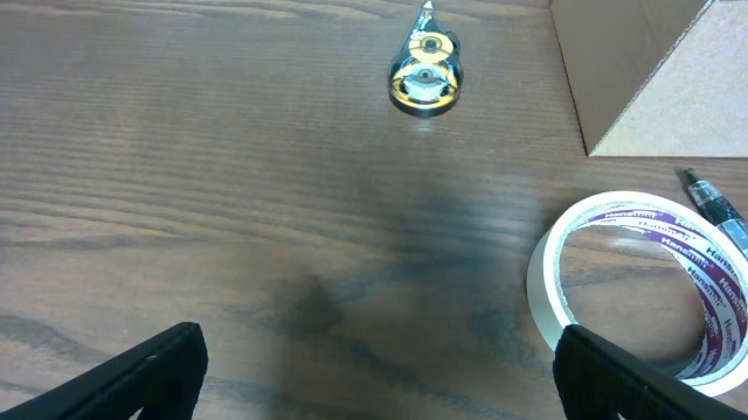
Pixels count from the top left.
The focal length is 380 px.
gap between jaw tips and the black pen?
Estimated at 8.0 in.
